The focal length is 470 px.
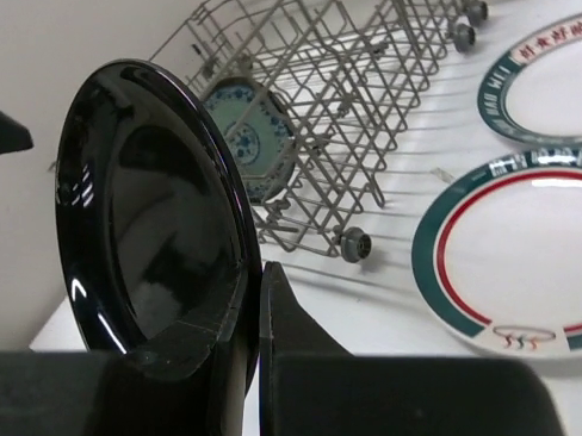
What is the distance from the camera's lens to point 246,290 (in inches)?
4.63

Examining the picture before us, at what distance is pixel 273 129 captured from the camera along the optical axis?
578mm

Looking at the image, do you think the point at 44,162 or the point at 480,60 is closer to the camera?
the point at 480,60

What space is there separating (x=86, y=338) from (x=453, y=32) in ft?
1.83

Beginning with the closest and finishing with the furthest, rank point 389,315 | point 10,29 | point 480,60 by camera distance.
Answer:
point 389,315 → point 480,60 → point 10,29

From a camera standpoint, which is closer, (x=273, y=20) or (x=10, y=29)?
(x=10, y=29)

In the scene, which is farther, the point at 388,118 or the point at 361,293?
the point at 388,118

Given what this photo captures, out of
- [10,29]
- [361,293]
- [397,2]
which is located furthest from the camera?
[10,29]

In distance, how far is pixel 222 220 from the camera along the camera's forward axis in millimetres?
164

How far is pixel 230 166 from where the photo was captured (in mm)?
142

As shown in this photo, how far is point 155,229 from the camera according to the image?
0.649 feet

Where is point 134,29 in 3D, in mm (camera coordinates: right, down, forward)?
(-272, -327, 793)

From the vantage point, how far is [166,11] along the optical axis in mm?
833

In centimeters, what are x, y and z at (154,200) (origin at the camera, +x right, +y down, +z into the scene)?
(-5.7, -0.7, 19.4)

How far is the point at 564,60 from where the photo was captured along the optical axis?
0.50m

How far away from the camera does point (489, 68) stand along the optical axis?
52.7cm

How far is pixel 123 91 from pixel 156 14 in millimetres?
738

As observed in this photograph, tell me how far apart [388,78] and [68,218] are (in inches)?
19.84

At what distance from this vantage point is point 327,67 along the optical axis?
0.75 metres

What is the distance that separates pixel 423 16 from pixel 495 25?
0.302ft

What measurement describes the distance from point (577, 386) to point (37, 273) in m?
0.73

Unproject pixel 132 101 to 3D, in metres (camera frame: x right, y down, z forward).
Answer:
(-0.061, -0.045, 0.178)

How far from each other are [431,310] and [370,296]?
0.07 m
